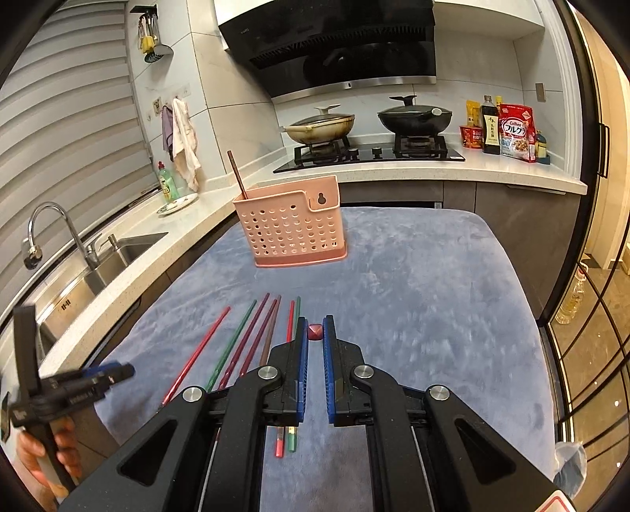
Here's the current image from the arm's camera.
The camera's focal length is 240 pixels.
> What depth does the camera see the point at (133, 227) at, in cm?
88.6 cm
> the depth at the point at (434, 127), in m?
0.748 m
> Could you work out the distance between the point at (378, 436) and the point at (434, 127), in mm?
1001 mm
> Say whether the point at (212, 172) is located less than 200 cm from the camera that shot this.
yep
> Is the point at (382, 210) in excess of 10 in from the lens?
yep
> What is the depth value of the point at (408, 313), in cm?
31.9 cm
